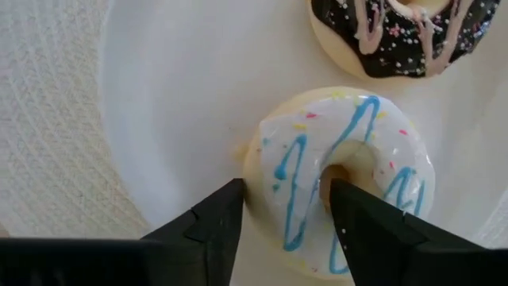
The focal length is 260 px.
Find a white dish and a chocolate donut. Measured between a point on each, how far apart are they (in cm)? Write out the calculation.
White dish: at (175, 119), depth ≈ 11.0 cm
Chocolate donut: at (398, 32), depth ≈ 10.2 cm
Offset across the image ≈ 9.8 cm
Depth offset = 11.0 - 10.2 = 0.8 cm
Total distance = sqrt(offset across the image^2 + depth offset^2) = sqrt(9.8^2 + 0.8^2) = 9.8 cm
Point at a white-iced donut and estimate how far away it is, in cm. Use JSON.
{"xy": [341, 171], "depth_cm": 11.2}
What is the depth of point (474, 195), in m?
0.141
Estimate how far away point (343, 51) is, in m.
0.110
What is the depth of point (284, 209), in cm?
9.8
